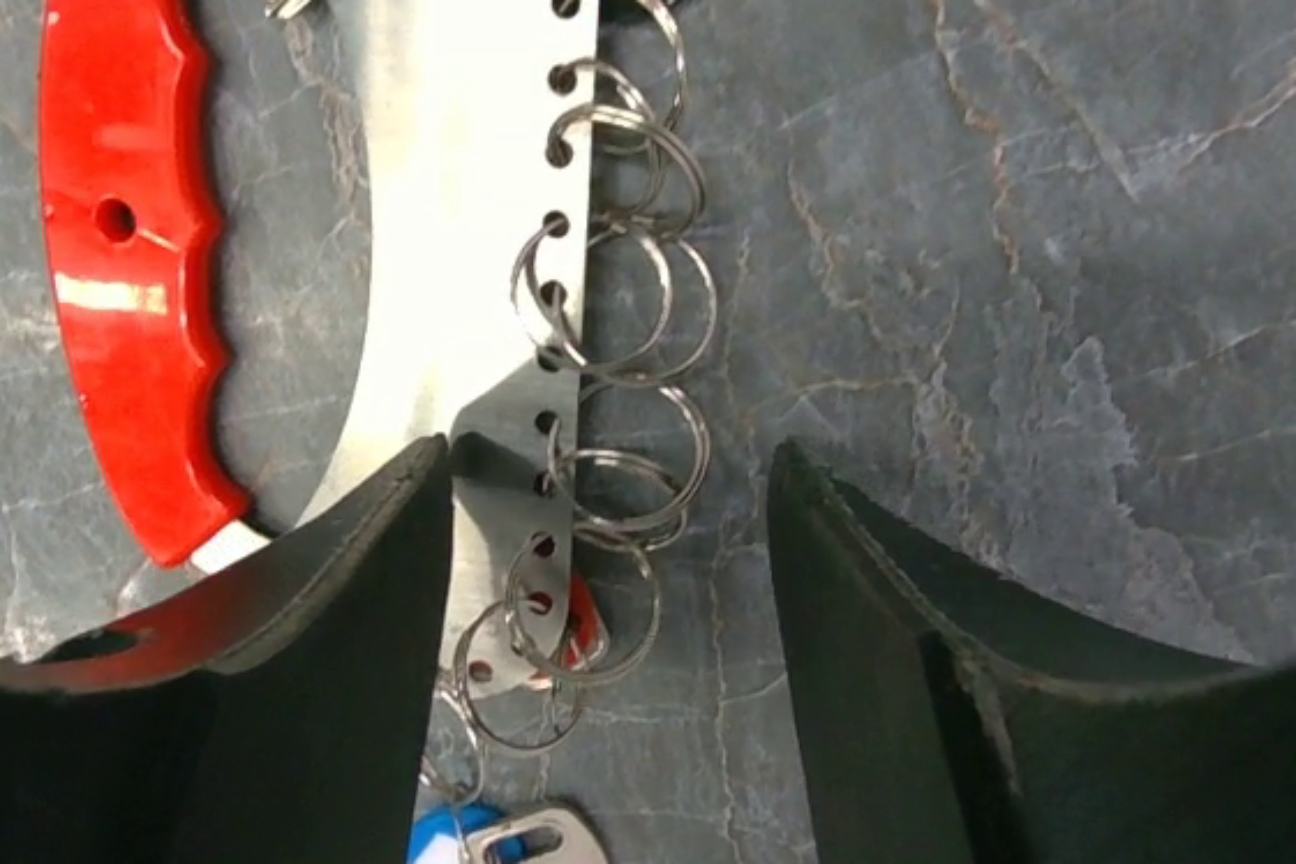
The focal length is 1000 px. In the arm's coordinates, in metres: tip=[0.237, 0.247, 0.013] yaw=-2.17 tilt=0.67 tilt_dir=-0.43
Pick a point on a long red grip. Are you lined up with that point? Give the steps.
Long red grip: pixel (123, 61)
Going straight down, the gripper lands at: (614, 441)
Offset right in the picture ≈ -0.073 m
Offset up in the picture ≈ 0.058 m
Picture right, in the arm's axes = (cos(yaw), sin(yaw)) = (cos(-2.17), sin(-2.17)) = (-0.564, -0.826)
Picture up, in the arm's axes = (-sin(yaw), cos(yaw)) = (0.826, -0.564)
Move = offset right × picture right + offset up × picture up = -0.073 × (-0.564, -0.826) + 0.058 × (0.826, -0.564) = (0.089, 0.028) m
Target = tip + move = (0.237, 0.247) + (0.089, 0.028) = (0.326, 0.275) m
Length of the move = √(0.089² + 0.028²) = 0.093 m
Lined up (within 0.02 m)? 0.093 ≥ 0.02, so no
